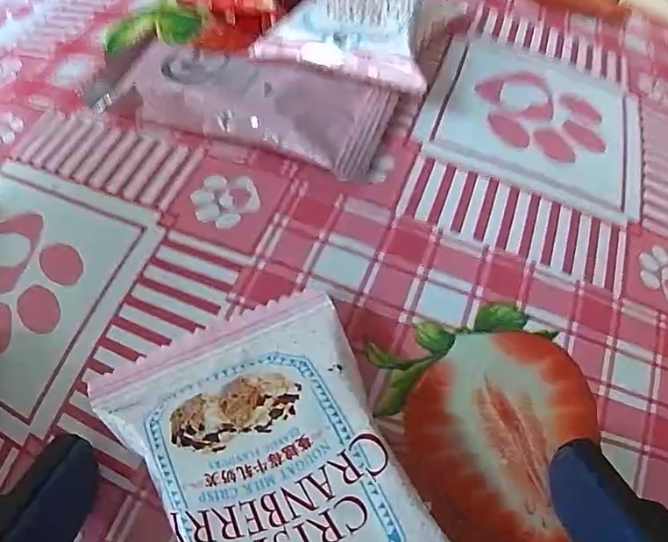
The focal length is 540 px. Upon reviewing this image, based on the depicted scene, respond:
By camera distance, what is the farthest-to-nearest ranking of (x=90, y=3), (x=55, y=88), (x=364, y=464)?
(x=90, y=3)
(x=55, y=88)
(x=364, y=464)

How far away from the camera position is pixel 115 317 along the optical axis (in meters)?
0.129

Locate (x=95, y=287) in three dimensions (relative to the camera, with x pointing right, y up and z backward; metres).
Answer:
(-0.063, -0.004, -0.133)

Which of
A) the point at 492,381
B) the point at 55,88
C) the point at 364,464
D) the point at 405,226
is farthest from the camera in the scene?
the point at 55,88

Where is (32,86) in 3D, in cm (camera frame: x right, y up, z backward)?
(-11.8, 7.4, -18.1)

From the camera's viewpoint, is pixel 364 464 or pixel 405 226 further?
pixel 405 226

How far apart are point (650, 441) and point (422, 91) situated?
0.130 m

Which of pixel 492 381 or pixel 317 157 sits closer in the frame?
pixel 492 381

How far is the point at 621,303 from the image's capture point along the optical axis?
0.444ft

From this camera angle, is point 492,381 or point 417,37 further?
point 417,37

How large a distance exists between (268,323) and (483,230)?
65 millimetres

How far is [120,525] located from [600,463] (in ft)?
0.331

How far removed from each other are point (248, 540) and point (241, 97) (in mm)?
121

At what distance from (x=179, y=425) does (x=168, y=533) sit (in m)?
0.024

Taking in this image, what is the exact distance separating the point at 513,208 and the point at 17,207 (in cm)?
15.0

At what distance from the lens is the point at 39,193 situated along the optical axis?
0.494 ft

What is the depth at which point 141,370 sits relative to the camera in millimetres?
118

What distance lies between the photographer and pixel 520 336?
0.129 metres

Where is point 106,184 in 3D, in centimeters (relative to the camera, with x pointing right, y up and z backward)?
(-6.9, 2.7, -15.2)

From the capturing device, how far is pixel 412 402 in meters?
0.120

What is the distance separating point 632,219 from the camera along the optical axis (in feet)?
0.496

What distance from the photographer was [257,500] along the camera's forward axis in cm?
9.9

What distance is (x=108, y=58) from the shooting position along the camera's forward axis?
188 mm
